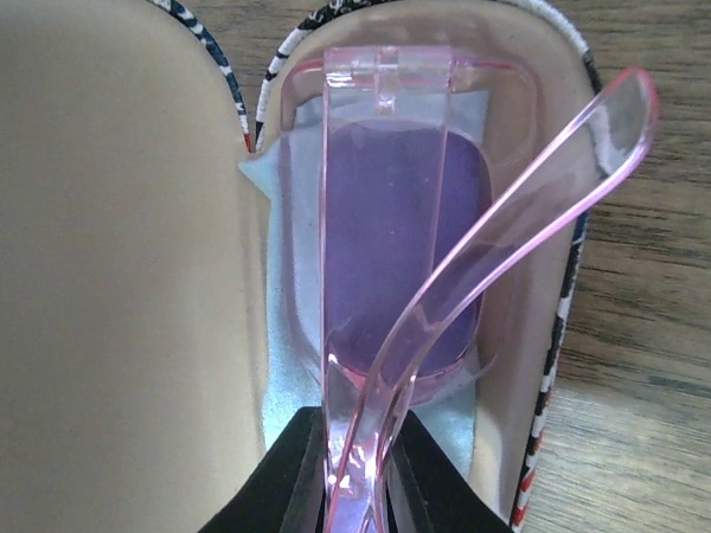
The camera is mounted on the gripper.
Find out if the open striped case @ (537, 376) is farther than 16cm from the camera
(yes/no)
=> No
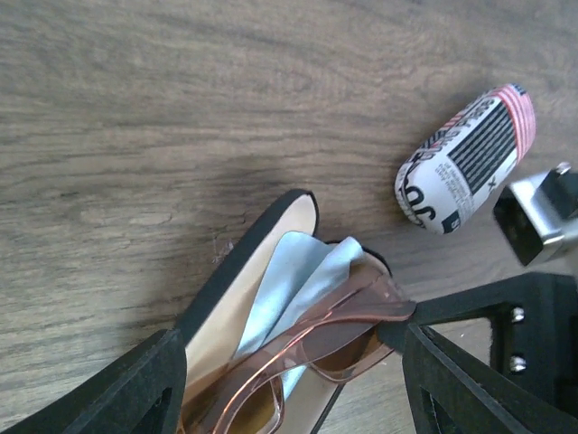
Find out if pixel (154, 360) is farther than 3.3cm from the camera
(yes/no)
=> Yes
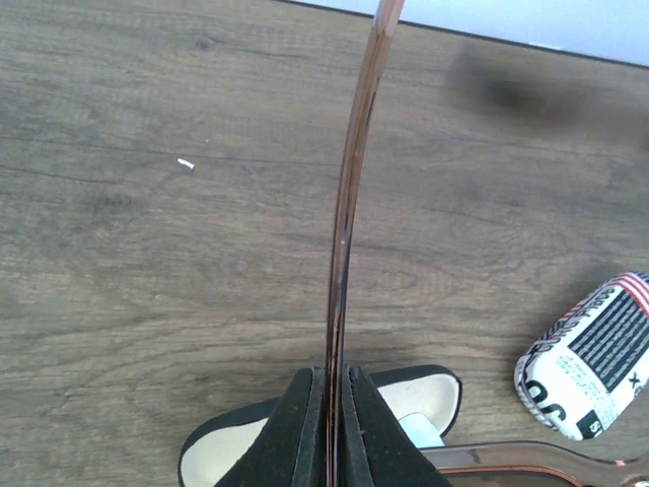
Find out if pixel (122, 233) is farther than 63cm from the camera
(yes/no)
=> No
